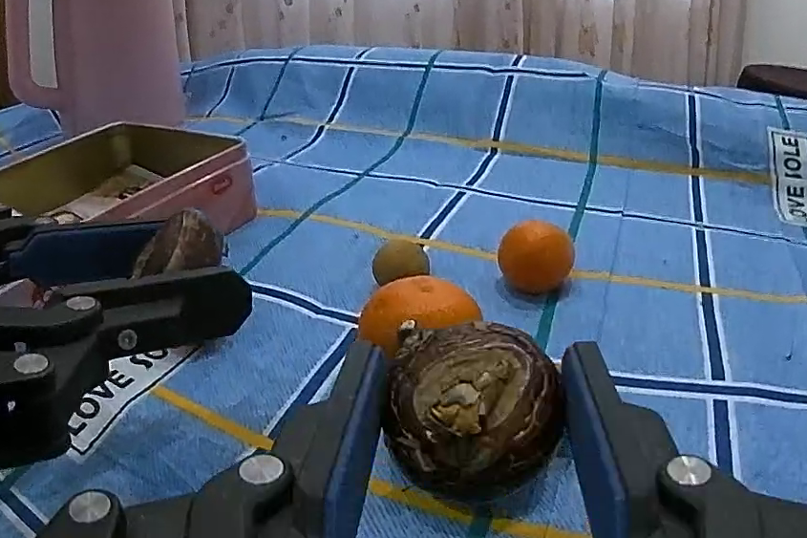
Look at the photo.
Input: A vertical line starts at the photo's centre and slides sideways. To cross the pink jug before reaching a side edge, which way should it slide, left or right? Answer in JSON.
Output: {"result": "left"}
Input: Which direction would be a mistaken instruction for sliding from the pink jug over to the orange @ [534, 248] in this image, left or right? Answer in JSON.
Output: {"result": "left"}
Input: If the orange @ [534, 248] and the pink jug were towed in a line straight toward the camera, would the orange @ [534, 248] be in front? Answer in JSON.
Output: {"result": "yes"}
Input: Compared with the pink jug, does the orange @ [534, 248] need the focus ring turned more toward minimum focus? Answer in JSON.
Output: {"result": "yes"}
